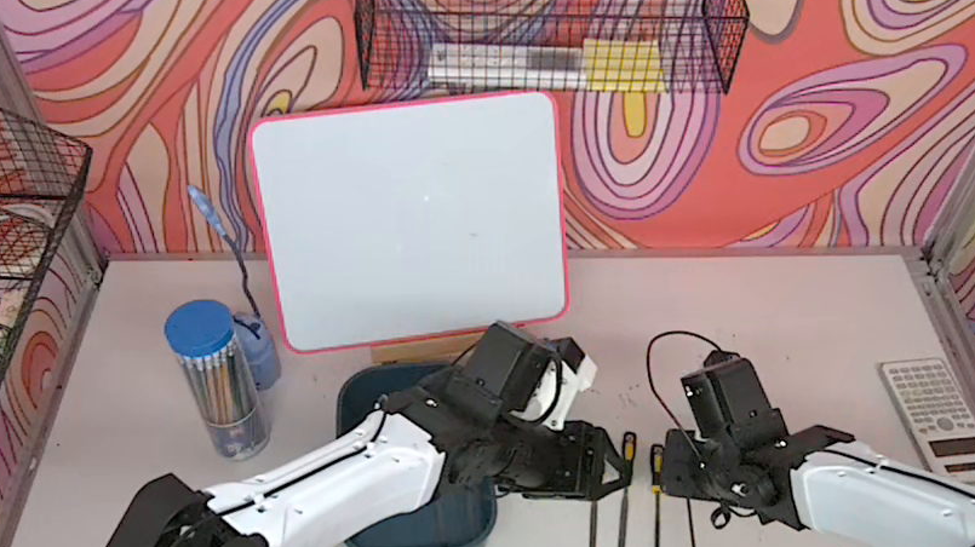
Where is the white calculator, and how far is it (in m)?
(927, 393), 1.064 m
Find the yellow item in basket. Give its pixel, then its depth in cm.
(602, 58), 92.3 cm
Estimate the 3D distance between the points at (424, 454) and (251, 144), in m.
0.51
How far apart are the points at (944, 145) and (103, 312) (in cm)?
111.7
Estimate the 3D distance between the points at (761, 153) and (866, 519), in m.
0.66
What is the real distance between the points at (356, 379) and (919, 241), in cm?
82.8
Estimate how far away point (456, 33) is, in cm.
101.7
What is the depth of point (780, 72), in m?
1.05
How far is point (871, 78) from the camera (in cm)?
106.4
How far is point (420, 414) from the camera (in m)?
0.66
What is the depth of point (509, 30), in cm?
101.7
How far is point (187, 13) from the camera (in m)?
0.99
